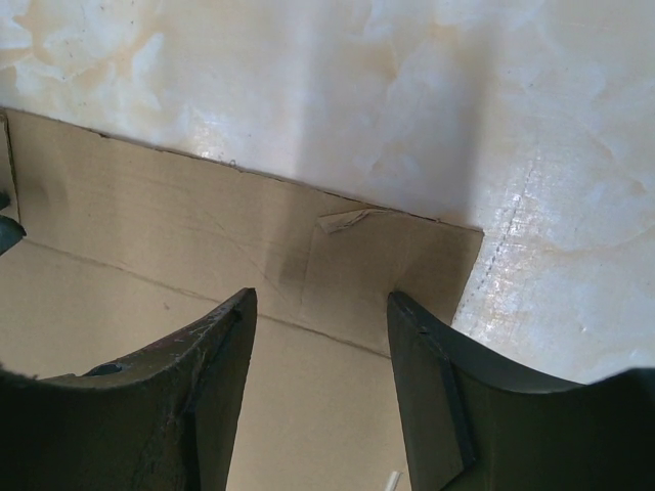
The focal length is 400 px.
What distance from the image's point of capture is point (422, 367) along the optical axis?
0.097 m

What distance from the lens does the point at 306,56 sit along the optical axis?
0.430ft

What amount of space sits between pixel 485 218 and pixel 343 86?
6.5cm

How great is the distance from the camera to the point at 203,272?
0.171 m

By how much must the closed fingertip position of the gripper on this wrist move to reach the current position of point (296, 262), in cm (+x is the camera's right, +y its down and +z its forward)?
(-0.9, -1.5, 1.0)

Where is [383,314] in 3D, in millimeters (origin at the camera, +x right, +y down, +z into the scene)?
(22, 26, 159)

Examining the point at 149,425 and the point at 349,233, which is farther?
the point at 349,233

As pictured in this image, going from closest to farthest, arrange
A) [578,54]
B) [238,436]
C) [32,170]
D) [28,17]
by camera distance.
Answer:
1. [578,54]
2. [28,17]
3. [32,170]
4. [238,436]

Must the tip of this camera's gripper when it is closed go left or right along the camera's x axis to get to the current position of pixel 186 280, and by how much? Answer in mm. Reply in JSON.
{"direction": "left", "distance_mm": 58}

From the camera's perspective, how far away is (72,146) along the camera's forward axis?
0.536 feet

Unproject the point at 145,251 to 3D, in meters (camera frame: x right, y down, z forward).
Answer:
(-0.079, 0.001, 0.174)

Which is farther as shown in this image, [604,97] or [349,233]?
[349,233]

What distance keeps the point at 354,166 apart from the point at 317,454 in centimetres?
14.1

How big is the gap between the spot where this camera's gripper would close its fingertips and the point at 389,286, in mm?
28

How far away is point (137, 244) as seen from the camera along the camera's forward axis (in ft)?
0.568

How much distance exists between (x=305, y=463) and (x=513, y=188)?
6.35 inches

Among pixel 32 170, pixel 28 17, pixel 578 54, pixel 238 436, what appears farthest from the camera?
pixel 238 436

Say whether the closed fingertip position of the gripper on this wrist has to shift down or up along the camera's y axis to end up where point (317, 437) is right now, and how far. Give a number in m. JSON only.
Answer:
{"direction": "down", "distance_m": 0.070}

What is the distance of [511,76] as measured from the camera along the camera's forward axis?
0.120 metres

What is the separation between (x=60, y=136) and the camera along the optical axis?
0.535ft

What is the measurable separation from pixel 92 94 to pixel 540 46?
15.7 cm

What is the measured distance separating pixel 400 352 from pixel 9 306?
20.5 centimetres

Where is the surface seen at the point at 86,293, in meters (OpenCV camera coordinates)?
(-0.115, 0.021, 0.190)

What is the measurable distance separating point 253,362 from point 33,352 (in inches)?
5.11

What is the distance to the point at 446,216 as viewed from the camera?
0.458 ft

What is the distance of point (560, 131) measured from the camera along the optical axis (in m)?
0.123

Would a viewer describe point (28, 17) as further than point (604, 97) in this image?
Yes
